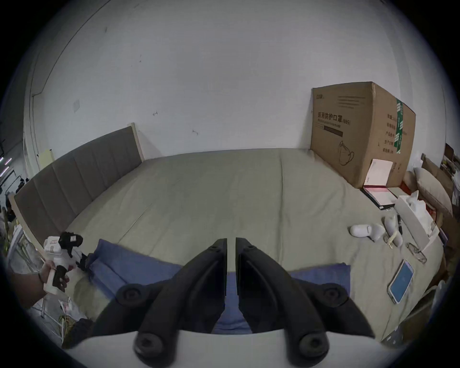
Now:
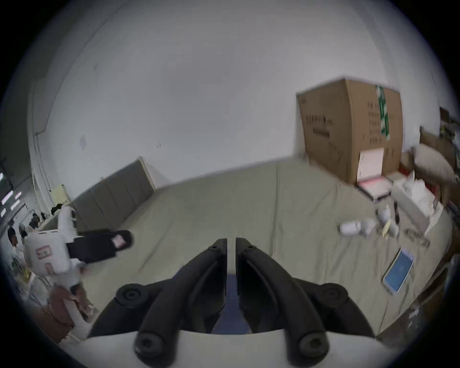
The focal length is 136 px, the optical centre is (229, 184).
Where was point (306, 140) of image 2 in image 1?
[312, 136]
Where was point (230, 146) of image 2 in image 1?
[233, 126]
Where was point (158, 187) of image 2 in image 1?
[146, 158]
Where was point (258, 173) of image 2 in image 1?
[260, 159]
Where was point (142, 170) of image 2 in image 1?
[132, 137]
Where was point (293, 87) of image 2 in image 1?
[307, 82]
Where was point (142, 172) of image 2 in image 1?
[132, 140]
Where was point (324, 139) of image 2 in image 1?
[336, 138]
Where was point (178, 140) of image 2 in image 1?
[178, 110]
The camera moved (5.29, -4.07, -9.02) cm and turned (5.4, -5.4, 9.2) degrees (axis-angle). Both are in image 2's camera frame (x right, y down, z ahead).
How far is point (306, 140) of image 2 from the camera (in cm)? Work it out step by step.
Match in image 1: (312, 136)
Lens distortion: too large to triangulate
Depth ≈ 96.8 cm
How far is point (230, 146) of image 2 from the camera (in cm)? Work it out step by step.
Match in image 1: (233, 126)
Lens distortion: small
Corrected for the turn = (233, 126) rotated by (-5.4, 5.4, -9.2) degrees = (237, 139)
Shift in x = 237 - 230 = 7 px, too small to triangulate
Depth ≈ 109.1 cm
